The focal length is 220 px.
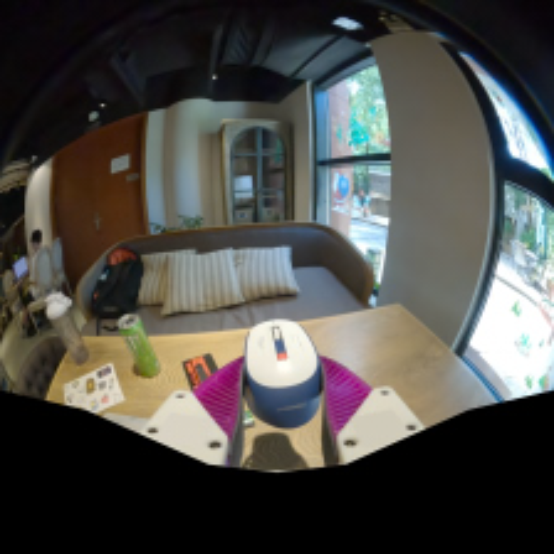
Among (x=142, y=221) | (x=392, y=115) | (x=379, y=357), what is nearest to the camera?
(x=379, y=357)

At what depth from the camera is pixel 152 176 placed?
230.5 cm

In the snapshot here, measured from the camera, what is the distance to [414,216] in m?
0.968

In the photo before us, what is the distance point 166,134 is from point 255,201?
1.620 m

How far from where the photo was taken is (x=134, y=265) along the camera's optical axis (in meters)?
1.270

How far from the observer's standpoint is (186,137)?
2.190 m

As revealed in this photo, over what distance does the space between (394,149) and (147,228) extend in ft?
9.494

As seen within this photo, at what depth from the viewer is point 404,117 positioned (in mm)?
794

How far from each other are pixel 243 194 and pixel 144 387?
2.330 metres

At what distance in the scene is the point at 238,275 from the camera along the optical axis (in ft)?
4.060

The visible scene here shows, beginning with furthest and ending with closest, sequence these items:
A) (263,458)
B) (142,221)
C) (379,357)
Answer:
(142,221) → (379,357) → (263,458)

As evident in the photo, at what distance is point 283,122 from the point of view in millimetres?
2161

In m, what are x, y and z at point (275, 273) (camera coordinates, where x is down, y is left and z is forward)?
(-0.018, 0.009, 1.230)

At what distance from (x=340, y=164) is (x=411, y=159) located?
1.008 metres

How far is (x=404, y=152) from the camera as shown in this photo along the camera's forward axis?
904 millimetres

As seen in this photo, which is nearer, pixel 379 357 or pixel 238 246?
pixel 379 357

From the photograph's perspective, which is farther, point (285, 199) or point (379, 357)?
point (285, 199)

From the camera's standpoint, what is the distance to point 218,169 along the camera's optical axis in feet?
8.183

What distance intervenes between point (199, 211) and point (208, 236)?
4.668 ft

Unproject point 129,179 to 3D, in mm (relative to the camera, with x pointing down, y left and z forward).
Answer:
(-1358, 2063, 2257)

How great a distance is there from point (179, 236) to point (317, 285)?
1.006 metres

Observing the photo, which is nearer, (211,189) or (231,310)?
(231,310)

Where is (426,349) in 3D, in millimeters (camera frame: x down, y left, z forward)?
(205, -415, 468)
